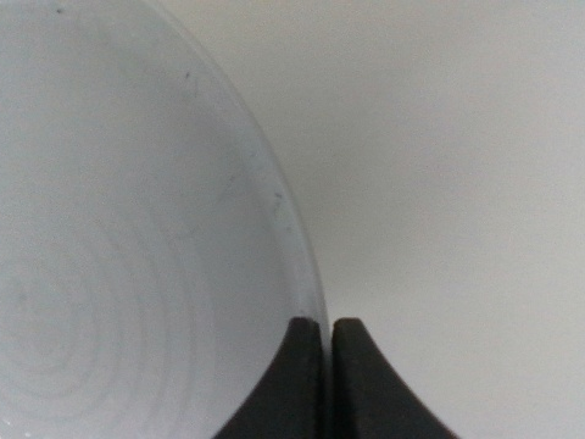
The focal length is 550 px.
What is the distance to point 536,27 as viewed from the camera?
199 mm

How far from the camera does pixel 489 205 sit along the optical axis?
20.5 cm

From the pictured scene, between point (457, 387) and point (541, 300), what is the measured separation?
45 millimetres

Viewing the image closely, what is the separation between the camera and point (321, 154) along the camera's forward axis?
212mm

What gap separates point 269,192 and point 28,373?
0.10 metres

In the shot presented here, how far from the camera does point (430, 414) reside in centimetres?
8.1

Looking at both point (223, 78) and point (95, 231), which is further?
point (223, 78)

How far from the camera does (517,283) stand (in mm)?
205

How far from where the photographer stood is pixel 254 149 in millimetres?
213

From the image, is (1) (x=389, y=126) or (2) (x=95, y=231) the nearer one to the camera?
(2) (x=95, y=231)

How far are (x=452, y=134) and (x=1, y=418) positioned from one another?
17.3 centimetres

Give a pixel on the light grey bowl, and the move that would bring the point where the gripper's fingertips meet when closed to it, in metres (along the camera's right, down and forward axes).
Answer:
(63, 245), offset (-0.066, -0.024, 0.025)

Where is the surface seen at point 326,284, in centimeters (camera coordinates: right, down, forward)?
(1.3, 2.5, 21.5)

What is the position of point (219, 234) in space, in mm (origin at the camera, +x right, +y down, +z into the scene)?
(-18, 4, 135)

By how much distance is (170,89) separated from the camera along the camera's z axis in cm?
13.3

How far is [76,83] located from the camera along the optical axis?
5.41 inches

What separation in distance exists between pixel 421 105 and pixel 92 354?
0.462 feet
